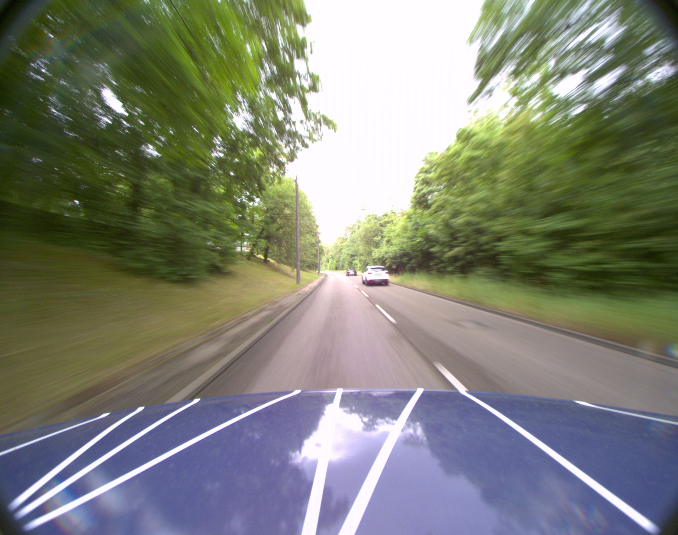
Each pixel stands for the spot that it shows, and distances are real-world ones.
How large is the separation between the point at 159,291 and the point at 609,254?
12.2 m

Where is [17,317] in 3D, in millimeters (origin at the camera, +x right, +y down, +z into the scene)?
(-5461, 804, 4026)

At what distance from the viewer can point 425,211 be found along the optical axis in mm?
21109

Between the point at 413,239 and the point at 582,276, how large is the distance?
12647 mm

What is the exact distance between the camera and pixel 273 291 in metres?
14.3

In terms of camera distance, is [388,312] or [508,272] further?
[508,272]

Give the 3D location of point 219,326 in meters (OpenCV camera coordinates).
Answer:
(-3.19, 1.49, 6.29)

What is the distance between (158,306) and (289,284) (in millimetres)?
12550

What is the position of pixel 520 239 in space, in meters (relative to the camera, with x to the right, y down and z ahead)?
(6.41, -1.09, 8.46)

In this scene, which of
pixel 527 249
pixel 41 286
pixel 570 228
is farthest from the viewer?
pixel 527 249

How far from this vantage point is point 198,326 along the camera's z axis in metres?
6.03

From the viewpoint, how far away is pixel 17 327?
3.83 metres

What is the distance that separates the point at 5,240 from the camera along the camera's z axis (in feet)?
19.7

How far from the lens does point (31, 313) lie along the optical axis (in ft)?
13.9

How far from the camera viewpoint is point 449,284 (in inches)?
429

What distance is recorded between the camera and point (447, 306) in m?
9.65

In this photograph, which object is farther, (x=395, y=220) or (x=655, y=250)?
(x=395, y=220)

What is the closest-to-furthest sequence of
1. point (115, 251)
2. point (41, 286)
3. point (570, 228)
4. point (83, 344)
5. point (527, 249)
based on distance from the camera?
point (83, 344), point (41, 286), point (570, 228), point (527, 249), point (115, 251)

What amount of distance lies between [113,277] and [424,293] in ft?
43.3

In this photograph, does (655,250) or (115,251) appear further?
(115,251)

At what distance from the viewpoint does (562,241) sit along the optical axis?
25.4 feet

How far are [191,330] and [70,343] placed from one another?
1956 mm

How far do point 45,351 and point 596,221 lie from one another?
12252 millimetres
